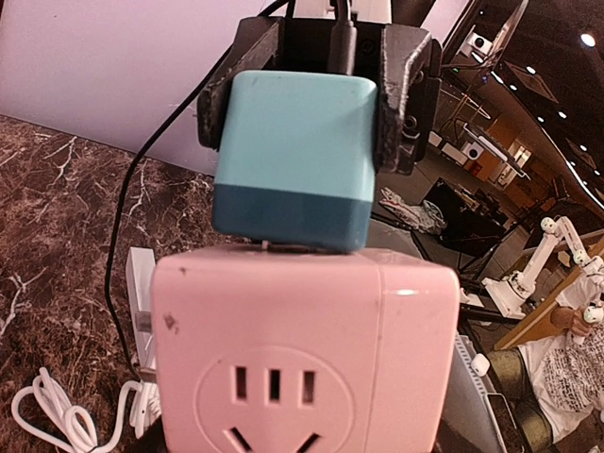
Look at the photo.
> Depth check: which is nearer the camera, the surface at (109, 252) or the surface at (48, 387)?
The surface at (48, 387)
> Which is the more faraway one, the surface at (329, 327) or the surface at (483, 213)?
The surface at (483, 213)
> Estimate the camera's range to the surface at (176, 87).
About 0.623 m
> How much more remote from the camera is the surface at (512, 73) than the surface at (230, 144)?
About 3.902 m
